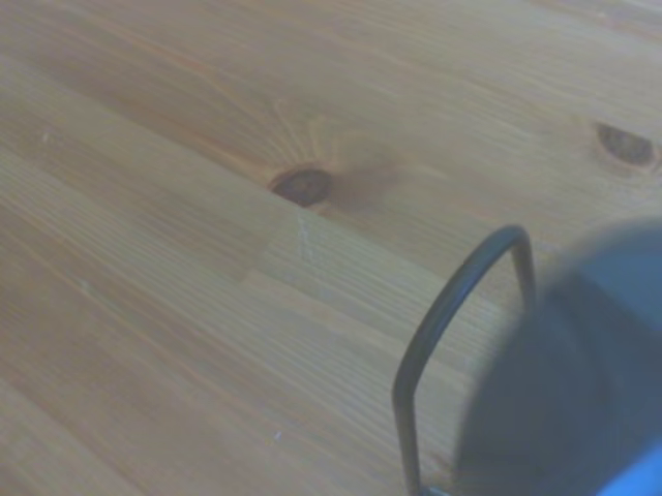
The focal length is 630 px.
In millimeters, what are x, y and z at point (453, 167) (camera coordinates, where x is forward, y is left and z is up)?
(283, -55, 37)

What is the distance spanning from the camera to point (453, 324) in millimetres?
256

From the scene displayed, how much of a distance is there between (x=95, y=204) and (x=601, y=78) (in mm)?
246

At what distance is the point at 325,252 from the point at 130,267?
95 millimetres

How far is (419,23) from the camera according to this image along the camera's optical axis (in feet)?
1.043

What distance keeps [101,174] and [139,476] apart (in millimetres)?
153

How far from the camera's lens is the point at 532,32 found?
0.300 m

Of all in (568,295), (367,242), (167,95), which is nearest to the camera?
(568,295)

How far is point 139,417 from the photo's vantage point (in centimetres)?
27.2

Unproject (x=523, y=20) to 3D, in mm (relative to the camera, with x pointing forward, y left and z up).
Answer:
(304, -92, 110)

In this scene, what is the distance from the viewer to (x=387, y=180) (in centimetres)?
28.8

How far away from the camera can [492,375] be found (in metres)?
0.239

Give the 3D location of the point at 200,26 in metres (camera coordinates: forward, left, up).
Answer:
(0.353, 0.071, 0.125)

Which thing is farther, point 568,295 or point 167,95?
point 167,95

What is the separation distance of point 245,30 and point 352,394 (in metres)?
0.205

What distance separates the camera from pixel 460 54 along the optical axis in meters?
0.305

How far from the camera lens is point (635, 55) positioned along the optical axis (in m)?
0.283

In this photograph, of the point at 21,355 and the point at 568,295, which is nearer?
the point at 568,295

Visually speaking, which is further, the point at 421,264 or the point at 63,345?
the point at 63,345

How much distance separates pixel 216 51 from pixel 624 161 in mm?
210

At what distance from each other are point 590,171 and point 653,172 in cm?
2.4

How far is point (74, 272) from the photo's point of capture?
0.309 meters

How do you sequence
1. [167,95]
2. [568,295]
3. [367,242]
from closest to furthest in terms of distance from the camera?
[568,295] < [367,242] < [167,95]
